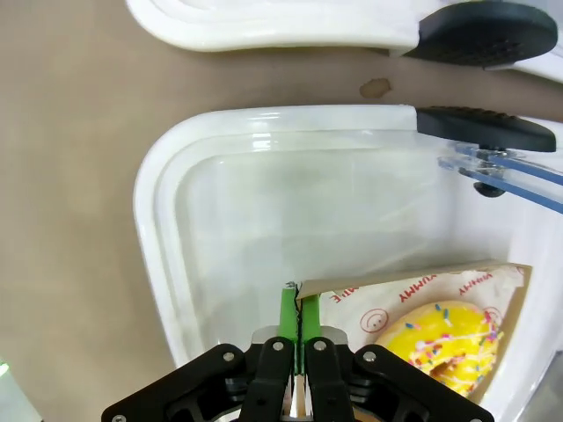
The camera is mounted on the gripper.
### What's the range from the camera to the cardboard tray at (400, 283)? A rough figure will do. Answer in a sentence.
The cardboard tray at (400, 283) has a depth from the camera of 16cm.

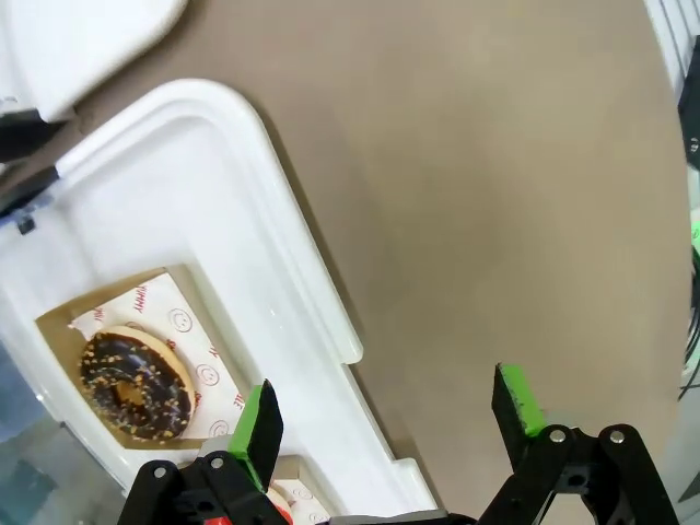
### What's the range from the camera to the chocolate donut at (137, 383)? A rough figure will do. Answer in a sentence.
The chocolate donut at (137, 383) has a depth from the camera of 23cm.

